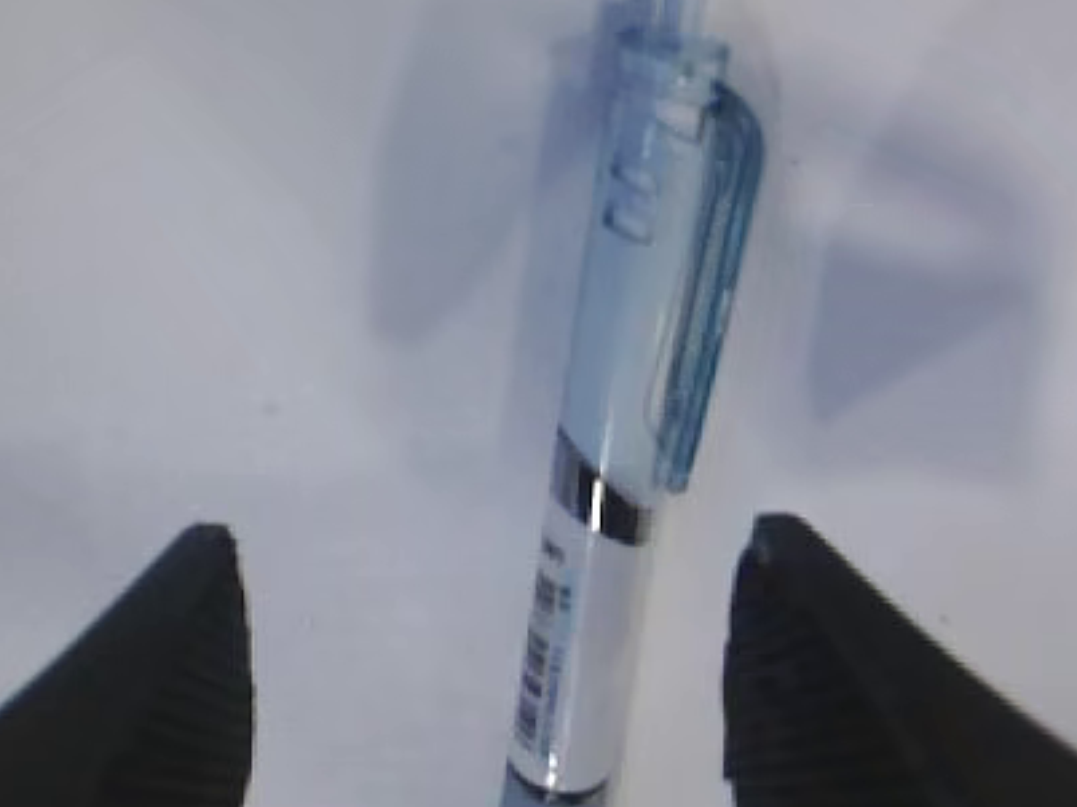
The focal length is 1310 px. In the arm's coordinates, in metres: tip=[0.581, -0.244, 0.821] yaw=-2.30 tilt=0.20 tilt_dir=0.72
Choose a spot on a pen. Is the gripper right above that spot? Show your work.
Pen: pixel (684, 146)
Spot straight below the gripper: (520, 421)
Error right in the picture ≈ 0.016 m
Error up in the picture ≈ 0.032 m
Picture right, in the arm's axes = (cos(yaw), sin(yaw)) = (cos(-2.30), sin(-2.30)) = (-0.666, -0.746)
Picture up, in the arm's axes = (-sin(yaw), cos(yaw)) = (0.746, -0.666)
Move = error right · picture right + error up · picture up = 0.016 · (-0.666, -0.746) + 0.032 · (0.746, -0.666) = (0.013, -0.033) m
Target = tip + move = (0.581, -0.244) + (0.013, -0.033) = (0.594, -0.277) m
Length of the move = √(0.013² + (-0.033)²) = 0.035 m
Lined up (within 0.02 m)? 0.035 ≥ 0.02, so no
